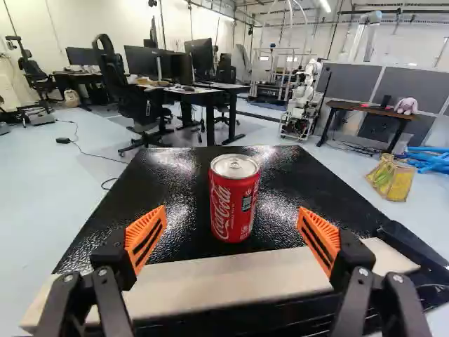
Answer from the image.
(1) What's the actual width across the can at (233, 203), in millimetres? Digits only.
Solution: 56
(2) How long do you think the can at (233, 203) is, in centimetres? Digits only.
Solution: 11.4
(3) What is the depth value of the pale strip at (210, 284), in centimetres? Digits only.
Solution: 18.1
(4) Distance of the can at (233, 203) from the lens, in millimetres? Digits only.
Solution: 185
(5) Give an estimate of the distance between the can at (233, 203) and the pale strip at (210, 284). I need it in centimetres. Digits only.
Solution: 9.1
